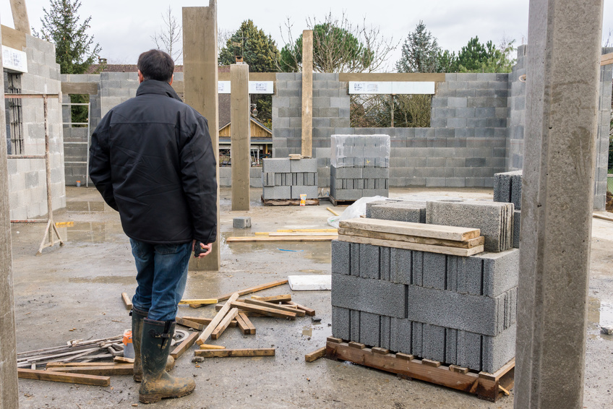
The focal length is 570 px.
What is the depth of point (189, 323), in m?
5.027
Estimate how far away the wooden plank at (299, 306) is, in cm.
543.0
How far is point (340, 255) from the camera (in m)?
4.336
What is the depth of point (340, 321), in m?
4.332
